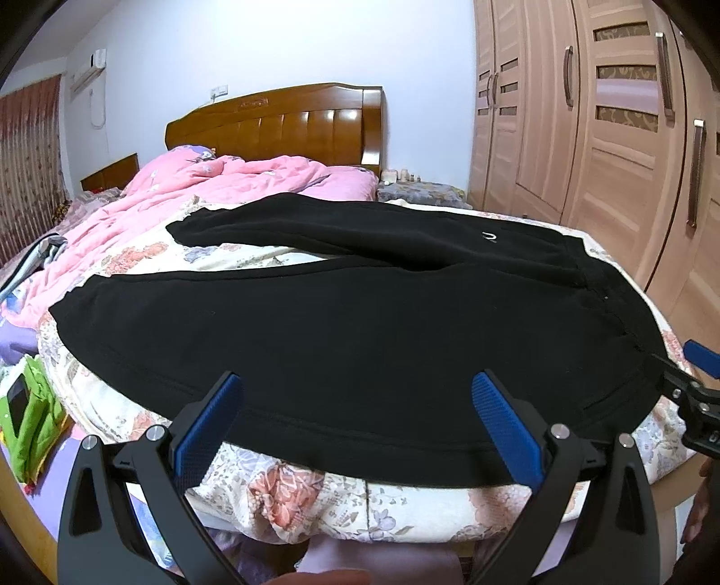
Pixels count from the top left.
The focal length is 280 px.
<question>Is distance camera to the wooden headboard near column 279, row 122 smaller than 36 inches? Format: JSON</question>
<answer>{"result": false}</answer>
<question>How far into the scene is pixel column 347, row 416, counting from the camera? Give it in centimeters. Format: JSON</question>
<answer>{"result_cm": 19.1}</answer>
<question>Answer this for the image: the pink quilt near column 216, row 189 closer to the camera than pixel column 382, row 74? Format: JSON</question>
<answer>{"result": true}</answer>
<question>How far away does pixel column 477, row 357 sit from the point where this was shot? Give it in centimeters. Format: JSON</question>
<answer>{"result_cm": 22.8}</answer>
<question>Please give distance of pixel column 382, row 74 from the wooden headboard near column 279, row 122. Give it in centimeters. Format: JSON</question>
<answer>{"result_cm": 75.7}</answer>
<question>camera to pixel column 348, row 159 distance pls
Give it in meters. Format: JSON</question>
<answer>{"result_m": 1.601}</answer>
